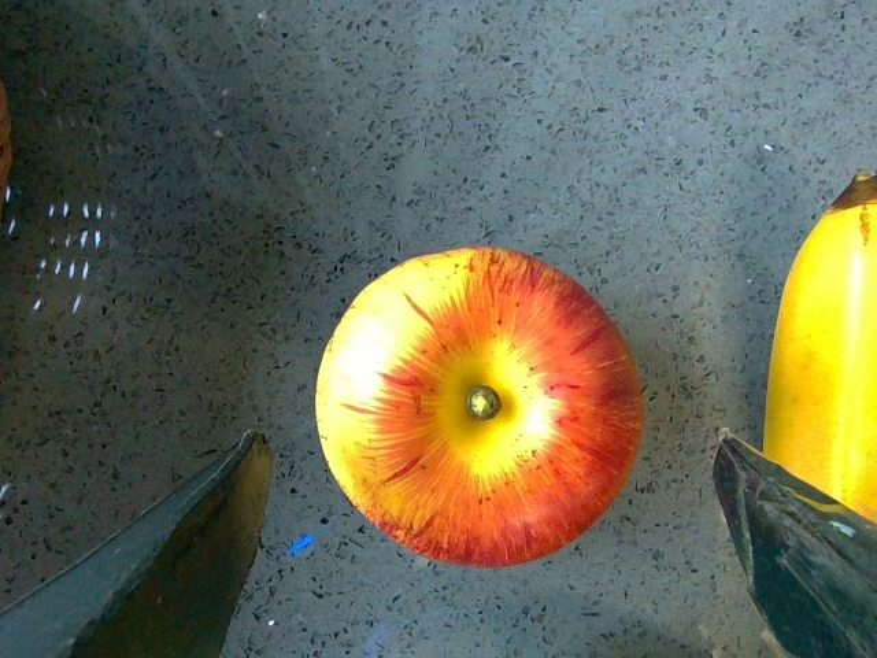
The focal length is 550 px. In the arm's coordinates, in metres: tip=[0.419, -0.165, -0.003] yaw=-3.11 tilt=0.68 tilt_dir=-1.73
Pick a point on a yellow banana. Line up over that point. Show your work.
Yellow banana: pixel (820, 418)
Going straight down, the gripper lands at: (475, 448)
Gap right in the picture ≈ 0.105 m
Gap up in the picture ≈ 0.007 m
Picture right, in the arm's axes = (cos(yaw), sin(yaw)) = (cos(-3.11), sin(-3.11)) = (-1.000, -0.032)
Picture up, in the arm's axes = (-sin(yaw), cos(yaw)) = (0.032, -1.000)
Move = gap right × picture right + gap up × picture up = 0.105 × (-1.000, -0.032) + 0.007 × (0.032, -1.000) = (-0.105, -0.010) m
New position = tip + move = (0.419, -0.165) + (-0.105, -0.010) = (0.314, -0.175) m
Length of the move = √((-0.105)² + (-0.010)²) = 0.105 m
Already lined up (within 0.02 m)? 0.105 ≥ 0.02, so no
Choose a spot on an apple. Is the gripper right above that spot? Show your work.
Apple: pixel (480, 398)
Going straight down, the gripper lands at: (475, 448)
Gap right in the picture ≈ 0.001 m
Gap up in the picture ≈ 0.010 m
Picture right, in the arm's axes = (cos(yaw), sin(yaw)) = (cos(-3.11), sin(-3.11)) = (-1.000, -0.032)
Picture up, in the arm's axes = (-sin(yaw), cos(yaw)) = (0.032, -1.000)
Move = gap right × picture right + gap up × picture up = 0.001 × (-1.000, -0.032) + 0.010 × (0.032, -1.000) = (-0.001, -0.010) m
New position = tip + move = (0.419, -0.165) + (-0.001, -0.010) = (0.418, -0.175) m
Length of the move = √((-0.001)² + (-0.010)²) = 0.010 m
Lined up (within 0.02 m)? 0.010 < 0.02, so yes
